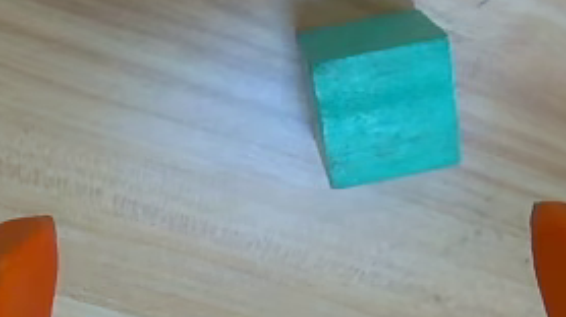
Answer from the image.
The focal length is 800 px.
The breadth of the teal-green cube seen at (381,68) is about 4 centimeters.
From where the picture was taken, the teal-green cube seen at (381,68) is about 23 centimeters away.
